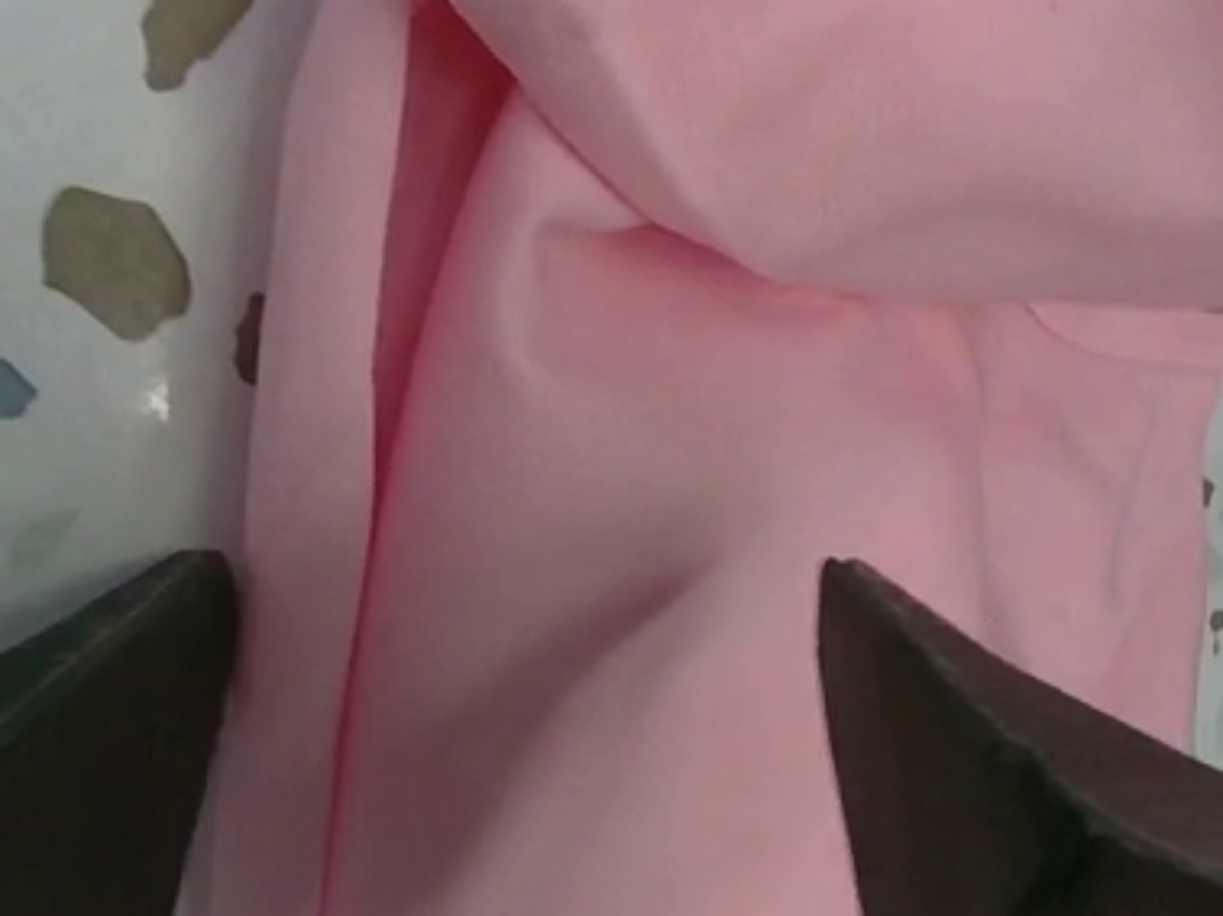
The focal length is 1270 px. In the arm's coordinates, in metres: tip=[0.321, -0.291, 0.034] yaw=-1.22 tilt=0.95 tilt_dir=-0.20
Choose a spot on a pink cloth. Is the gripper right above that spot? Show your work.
Pink cloth: at (881, 8)
Where the gripper would land: (520, 581)
Error right in the image ≈ 0.039 m
Error up in the image ≈ 0.068 m
Image right, in the arm's axes = (cos(yaw), sin(yaw)) = (cos(-1.22), sin(-1.22)) = (0.344, -0.939)
Image up, in the arm's axes = (-sin(yaw), cos(yaw)) = (0.939, 0.344)
Move = error right × image right + error up × image up = 0.039 × (0.344, -0.939) + 0.068 × (0.939, 0.344) = (0.077, -0.013) m
Goal = tip + move = (0.321, -0.291) + (0.077, -0.013) = (0.398, -0.304) m
Distance to move = √(0.077² + (-0.013)²) = 0.078 m
Lined up (within 0.02 m)? 0.078 ≥ 0.02, so no
